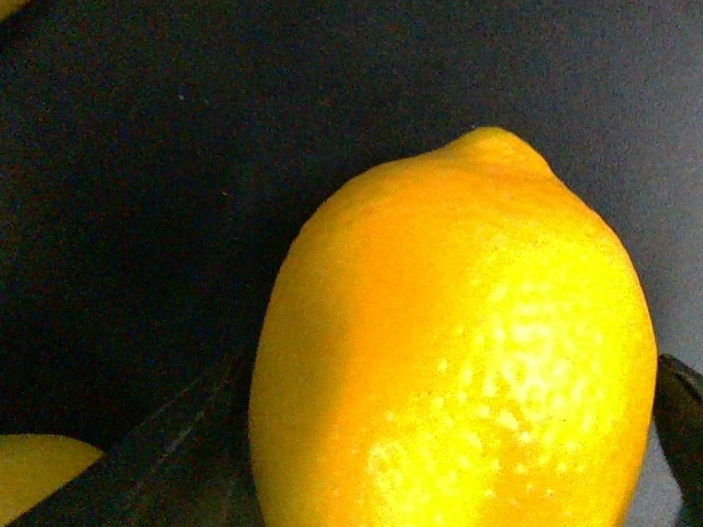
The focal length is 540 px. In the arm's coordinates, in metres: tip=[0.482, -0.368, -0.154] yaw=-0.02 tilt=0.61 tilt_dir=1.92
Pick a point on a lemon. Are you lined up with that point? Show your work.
Lemon: at (459, 324)
Spot straight below the gripper: (449, 370)
Gap right in the image ≈ 0.008 m
Gap up in the image ≈ 0.012 m
Image right, in the arm's axes = (cos(yaw), sin(yaw)) = (cos(-0.02), sin(-0.02)) = (1.000, -0.020)
Image up, in the arm's axes = (-sin(yaw), cos(yaw)) = (0.020, 1.000)
Move = gap right × image right + gap up × image up = 0.008 × (1.000, -0.020) + 0.012 × (0.020, 1.000) = (0.008, 0.012) m
Target = tip + move = (0.482, -0.368) + (0.008, 0.012) = (0.490, -0.356) m
Length of the move = √(0.008² + 0.012²) = 0.014 m
Lined up (within 0.02 m)? 0.014 < 0.02, so yes
